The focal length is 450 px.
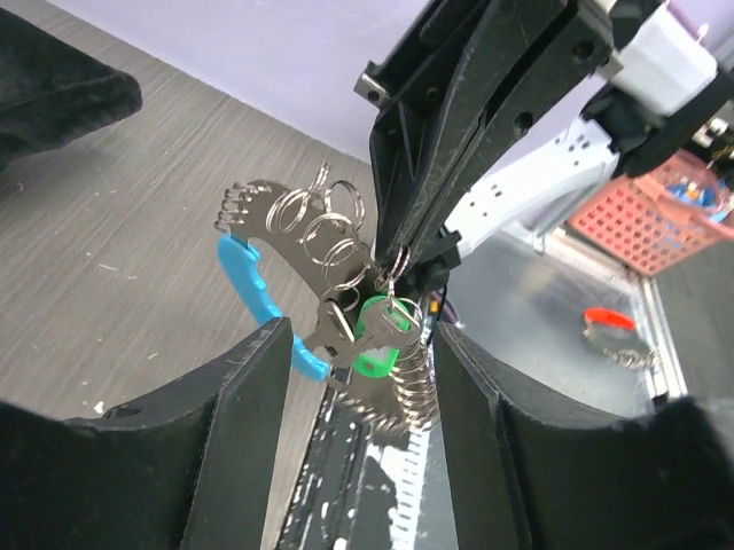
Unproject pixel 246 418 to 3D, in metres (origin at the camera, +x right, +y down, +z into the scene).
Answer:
(-0.024, 0.028, 0.089)

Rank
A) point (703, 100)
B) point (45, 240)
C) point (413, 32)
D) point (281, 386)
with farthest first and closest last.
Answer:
point (45, 240), point (703, 100), point (413, 32), point (281, 386)

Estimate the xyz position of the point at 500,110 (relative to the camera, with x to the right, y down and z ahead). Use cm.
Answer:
(5.4, -6.7, 18.1)

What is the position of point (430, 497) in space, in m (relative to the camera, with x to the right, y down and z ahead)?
(0.067, 0.234, 0.473)

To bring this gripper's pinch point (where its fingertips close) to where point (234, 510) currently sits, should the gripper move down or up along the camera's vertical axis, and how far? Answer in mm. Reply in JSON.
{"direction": "down", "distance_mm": 26}

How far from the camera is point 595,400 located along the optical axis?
0.656m

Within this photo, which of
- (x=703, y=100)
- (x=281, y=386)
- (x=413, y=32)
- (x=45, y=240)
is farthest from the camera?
(x=45, y=240)

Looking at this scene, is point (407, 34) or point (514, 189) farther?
point (514, 189)

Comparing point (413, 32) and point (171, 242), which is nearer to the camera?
point (413, 32)

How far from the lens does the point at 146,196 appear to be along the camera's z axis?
21.62 inches

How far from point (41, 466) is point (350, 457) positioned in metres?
0.459

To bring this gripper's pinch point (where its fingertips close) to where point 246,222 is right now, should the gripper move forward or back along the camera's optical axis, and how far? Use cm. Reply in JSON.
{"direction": "forward", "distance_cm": 4.6}

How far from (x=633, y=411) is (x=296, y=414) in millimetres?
523

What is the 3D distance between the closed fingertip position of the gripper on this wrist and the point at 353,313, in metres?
0.051

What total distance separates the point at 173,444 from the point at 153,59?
810 millimetres

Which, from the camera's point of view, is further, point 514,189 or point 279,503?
point 514,189

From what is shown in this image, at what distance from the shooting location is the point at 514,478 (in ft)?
0.211

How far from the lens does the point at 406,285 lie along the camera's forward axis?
0.531m

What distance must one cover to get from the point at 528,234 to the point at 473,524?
2.669 feet

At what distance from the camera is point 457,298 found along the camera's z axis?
2.179ft

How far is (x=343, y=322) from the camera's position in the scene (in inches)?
7.91

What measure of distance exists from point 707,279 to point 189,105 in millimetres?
3421

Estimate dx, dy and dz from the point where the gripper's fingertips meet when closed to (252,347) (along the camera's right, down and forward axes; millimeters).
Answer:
(-27, 1, -36)

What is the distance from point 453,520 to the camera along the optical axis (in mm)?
460

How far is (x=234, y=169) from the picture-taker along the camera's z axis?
0.637 meters

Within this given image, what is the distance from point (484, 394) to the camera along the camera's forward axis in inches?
3.30

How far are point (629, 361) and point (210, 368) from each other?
80.2 cm
